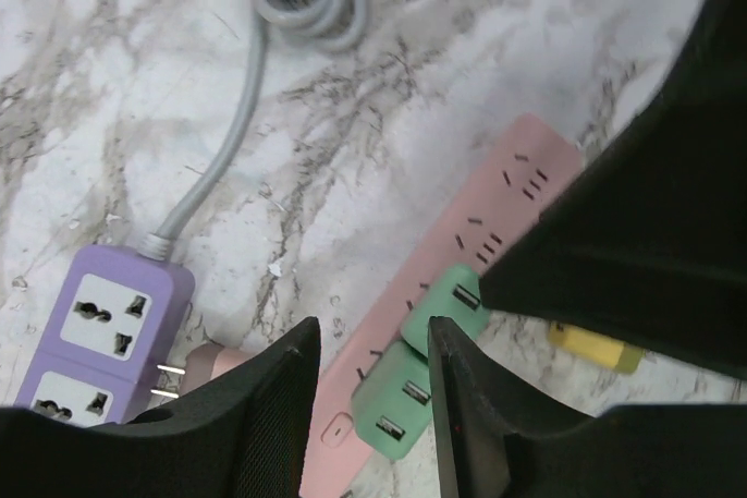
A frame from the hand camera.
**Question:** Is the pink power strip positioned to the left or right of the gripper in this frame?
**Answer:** Right, I think.

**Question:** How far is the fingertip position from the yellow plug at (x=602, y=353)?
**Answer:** About 6.3 in from the yellow plug at (x=602, y=353).

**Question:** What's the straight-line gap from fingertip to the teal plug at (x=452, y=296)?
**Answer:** Something like 2.2 in.

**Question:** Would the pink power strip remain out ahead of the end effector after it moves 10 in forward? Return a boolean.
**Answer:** false

